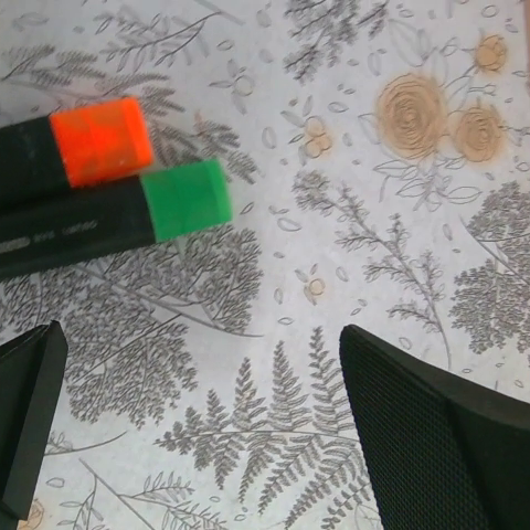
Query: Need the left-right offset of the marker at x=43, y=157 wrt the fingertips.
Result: Left: 55 mm.
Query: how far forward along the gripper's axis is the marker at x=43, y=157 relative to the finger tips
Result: 56 mm.
